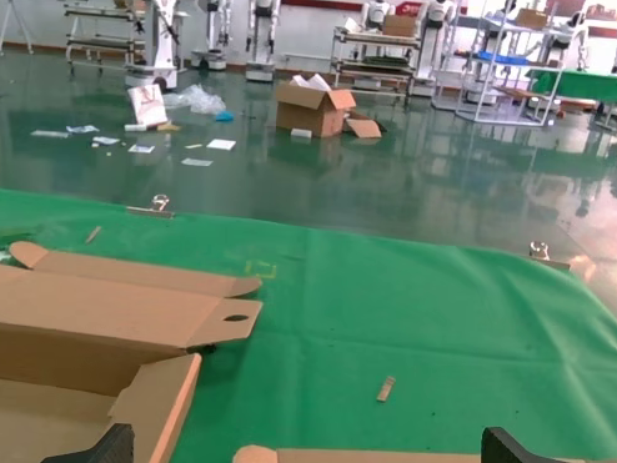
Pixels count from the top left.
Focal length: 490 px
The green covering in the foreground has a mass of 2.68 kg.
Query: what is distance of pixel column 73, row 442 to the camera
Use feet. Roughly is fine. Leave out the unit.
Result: 1
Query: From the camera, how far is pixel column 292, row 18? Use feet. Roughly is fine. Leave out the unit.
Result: 18
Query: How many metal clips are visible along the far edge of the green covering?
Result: Two
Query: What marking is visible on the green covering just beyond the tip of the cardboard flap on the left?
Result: There is a yellowish-green rectangular outline on the covering.
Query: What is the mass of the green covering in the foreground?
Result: The green covering has a mass of 2.68 kg.
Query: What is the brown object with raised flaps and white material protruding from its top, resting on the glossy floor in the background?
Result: A cardboard box
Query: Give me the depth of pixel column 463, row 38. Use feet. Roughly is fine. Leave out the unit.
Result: 18
